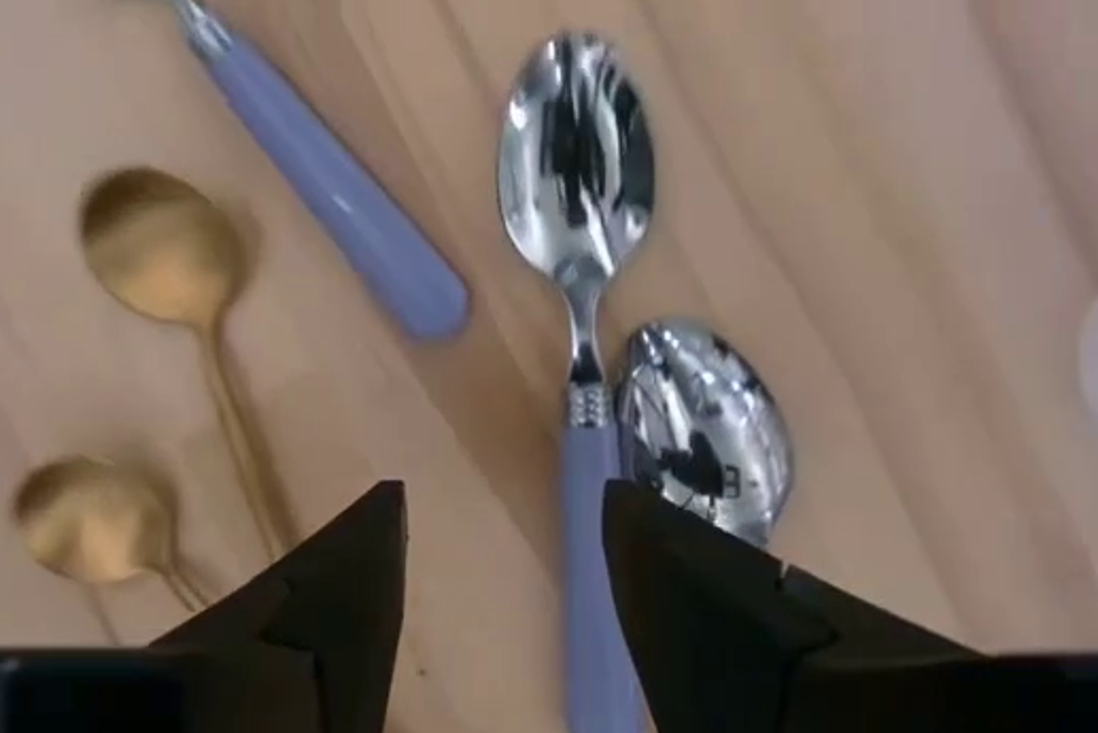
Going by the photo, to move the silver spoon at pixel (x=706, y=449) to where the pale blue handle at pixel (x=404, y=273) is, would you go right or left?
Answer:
Left.
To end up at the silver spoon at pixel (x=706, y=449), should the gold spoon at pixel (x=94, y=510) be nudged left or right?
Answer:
Right.
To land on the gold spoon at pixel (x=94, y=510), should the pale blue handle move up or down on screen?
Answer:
Down.
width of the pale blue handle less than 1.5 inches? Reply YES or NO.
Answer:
YES.
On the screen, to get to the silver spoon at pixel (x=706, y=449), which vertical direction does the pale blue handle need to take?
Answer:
Down.
